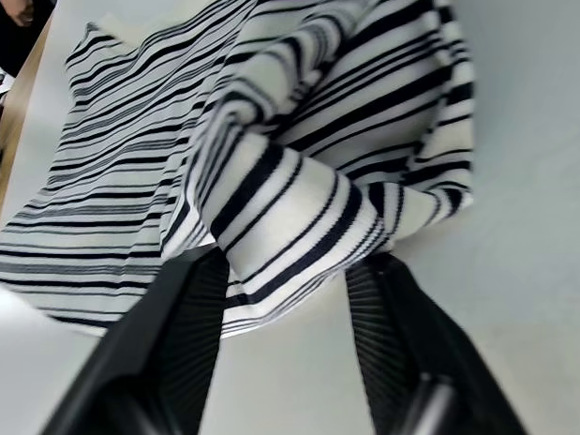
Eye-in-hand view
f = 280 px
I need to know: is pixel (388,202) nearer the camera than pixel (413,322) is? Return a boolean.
False
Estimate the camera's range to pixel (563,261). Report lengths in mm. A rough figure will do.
Somewhere near 86mm.
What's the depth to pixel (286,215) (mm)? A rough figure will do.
Looks like 75mm.
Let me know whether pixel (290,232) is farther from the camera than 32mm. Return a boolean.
True
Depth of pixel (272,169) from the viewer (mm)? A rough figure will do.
It's about 75mm away.
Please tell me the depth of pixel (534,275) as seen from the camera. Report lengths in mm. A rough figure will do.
Close to 88mm.
